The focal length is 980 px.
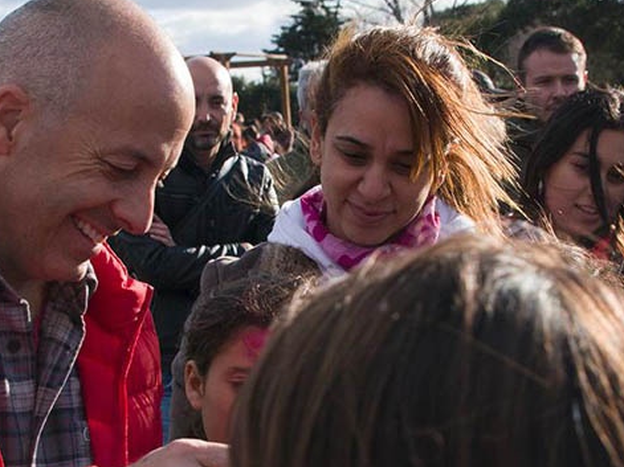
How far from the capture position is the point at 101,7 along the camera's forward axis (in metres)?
2.05

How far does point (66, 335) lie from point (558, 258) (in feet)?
4.21

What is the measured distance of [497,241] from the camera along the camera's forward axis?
1.12 m

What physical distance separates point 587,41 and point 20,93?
1651 inches

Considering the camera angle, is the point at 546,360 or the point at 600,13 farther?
the point at 600,13

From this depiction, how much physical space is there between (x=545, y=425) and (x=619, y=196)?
288cm

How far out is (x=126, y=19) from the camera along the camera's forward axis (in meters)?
2.06

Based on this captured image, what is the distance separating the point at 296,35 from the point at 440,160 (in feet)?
114

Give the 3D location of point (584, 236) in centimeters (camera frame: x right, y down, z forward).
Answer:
(98, 1, 355)

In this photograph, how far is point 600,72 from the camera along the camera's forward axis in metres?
38.9

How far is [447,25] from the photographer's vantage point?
305 cm

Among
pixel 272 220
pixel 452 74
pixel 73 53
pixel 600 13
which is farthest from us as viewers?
pixel 600 13

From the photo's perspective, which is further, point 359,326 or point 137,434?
point 137,434

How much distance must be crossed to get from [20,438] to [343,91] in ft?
4.12

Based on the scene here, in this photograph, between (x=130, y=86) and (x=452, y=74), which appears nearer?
(x=130, y=86)

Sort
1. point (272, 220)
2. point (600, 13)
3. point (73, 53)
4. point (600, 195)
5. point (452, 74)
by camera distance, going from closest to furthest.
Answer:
1. point (73, 53)
2. point (452, 74)
3. point (600, 195)
4. point (272, 220)
5. point (600, 13)

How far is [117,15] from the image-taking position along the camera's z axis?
6.73ft

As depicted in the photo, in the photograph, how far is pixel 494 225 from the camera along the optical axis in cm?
263

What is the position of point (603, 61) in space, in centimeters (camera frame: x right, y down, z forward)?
(1161, -686, 3946)

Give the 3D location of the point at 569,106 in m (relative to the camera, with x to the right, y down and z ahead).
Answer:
(0.95, -0.47, 3.67)

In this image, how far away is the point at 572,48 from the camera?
4636 millimetres

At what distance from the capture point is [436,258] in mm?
1046

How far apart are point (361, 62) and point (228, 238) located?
1875 millimetres
